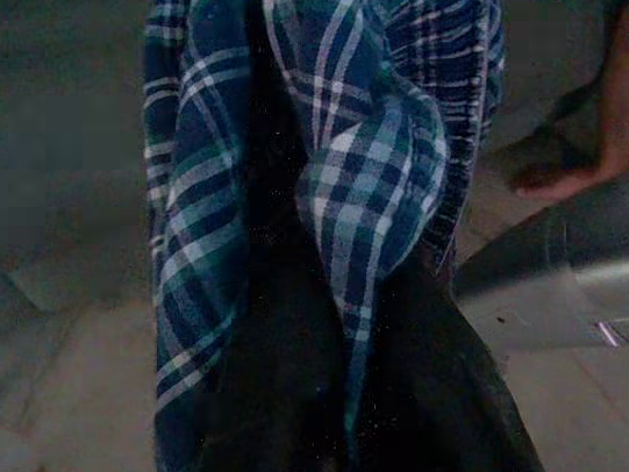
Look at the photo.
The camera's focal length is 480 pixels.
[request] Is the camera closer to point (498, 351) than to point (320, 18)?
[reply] nope
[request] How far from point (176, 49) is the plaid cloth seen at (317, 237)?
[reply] Estimated: 6.4 cm.
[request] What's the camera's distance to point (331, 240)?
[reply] 6.2 cm.
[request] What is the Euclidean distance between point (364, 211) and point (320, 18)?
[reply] About 3.2 cm, straight-line.
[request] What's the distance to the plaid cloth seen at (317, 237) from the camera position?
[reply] Around 6.4 cm.
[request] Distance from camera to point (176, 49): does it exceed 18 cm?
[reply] nope
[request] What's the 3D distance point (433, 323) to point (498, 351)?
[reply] I'd say 35.2 cm.
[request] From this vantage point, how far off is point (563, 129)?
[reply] Approximately 107.7 cm.
